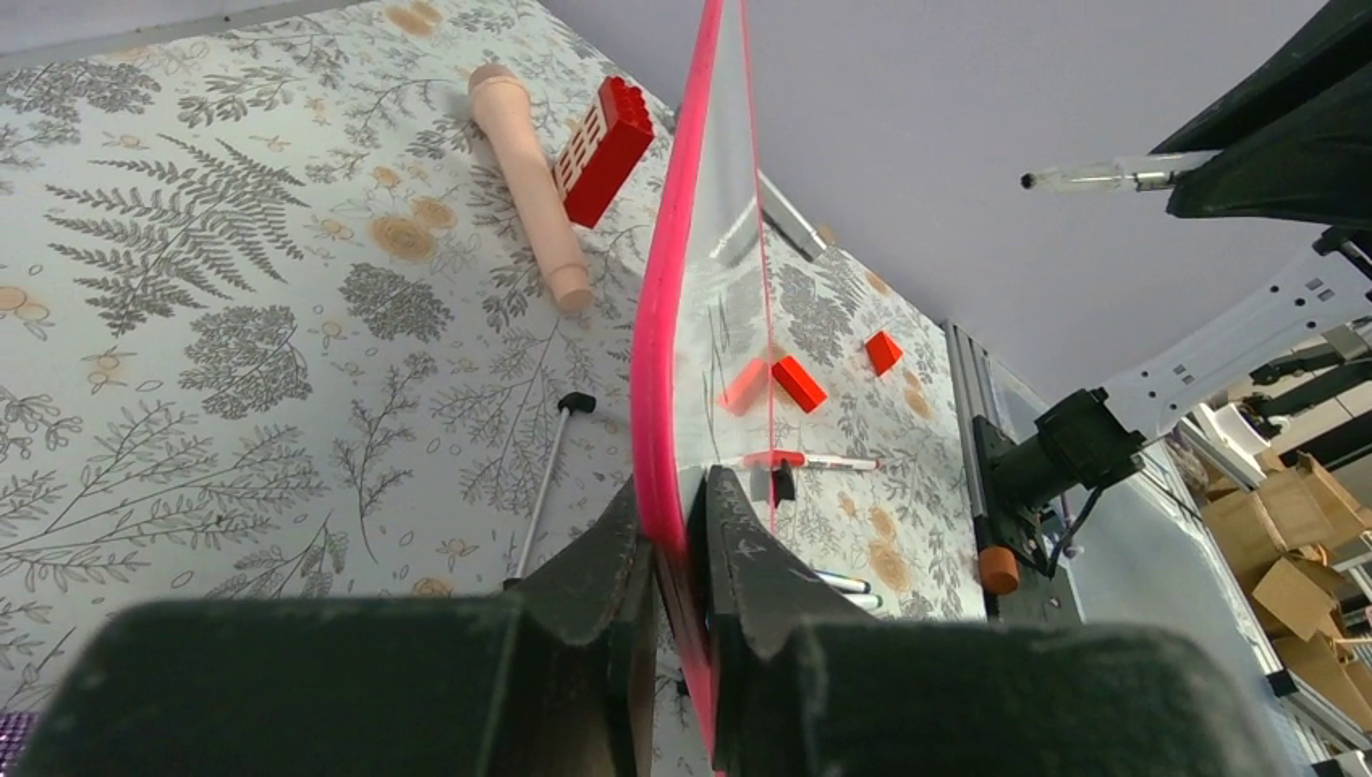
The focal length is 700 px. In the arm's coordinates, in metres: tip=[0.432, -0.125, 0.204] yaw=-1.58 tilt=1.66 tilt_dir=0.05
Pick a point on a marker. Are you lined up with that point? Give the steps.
Marker: at (1146, 174)
Where the gripper would land if lowered straight down: (679, 483)
Gap right in the image ~ 0.106 m
Gap up in the image ~ 0.101 m
Image right, in the arm's axes = (cos(yaw), sin(yaw)) = (cos(-1.58), sin(-1.58)) = (-0.009, -1.000)
Image up, in the arm's axes = (-sin(yaw), cos(yaw)) = (1.000, -0.009)
Move = gap right * image right + gap up * image up = 0.106 * (-0.009, -1.000) + 0.101 * (1.000, -0.009) = (0.100, -0.107) m
Target = tip + move = (0.432, -0.125) + (0.100, -0.107) = (0.532, -0.232) m
Length of the move = sqrt(0.100**2 + (-0.107)**2) = 0.146 m
Lined up (within 0.02 m)? 0.146 >= 0.02, so no
